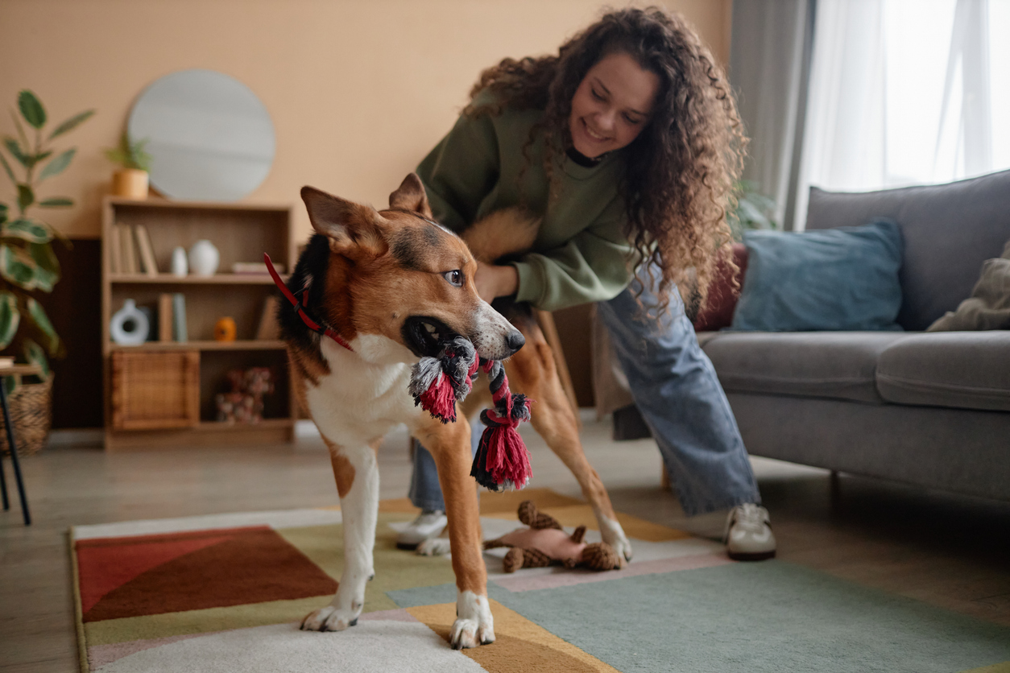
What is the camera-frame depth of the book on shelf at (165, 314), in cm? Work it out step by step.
Edges: (165, 293), (165, 342)
Real span across the view ≈ 24.6 cm
Span in the image = 342 - 293 = 49 px
Focal length ≈ 760 px
Distance = focal length * real span / span in the image = 760 * 24.6 / 49 = 381.6 cm
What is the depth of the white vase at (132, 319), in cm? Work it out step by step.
Edges: (129, 298), (129, 345)
Real span across the view ≈ 23.5 cm
Span in the image = 345 - 298 = 47 px
Distance = focal length * real span / span in the image = 760 * 23.5 / 47 = 380.0 cm
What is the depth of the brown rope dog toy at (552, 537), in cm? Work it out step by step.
Edges: (485, 549), (609, 545)
Real span across the view ≈ 28.4 cm
Span in the image = sqrt((609 - 485)^2 + (549 - 545)^2) = 124 px
Distance = focal length * real span / span in the image = 760 * 28.4 / 124 = 174.1 cm
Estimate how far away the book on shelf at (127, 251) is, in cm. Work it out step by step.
Edges: (125, 224), (130, 273)
Real span across the view ≈ 24.7 cm
Span in the image = sqrt((130 - 125)^2 + (273 - 224)^2) = 49 px
Distance = focal length * real span / span in the image = 760 * 24.7 / 49 = 383.1 cm
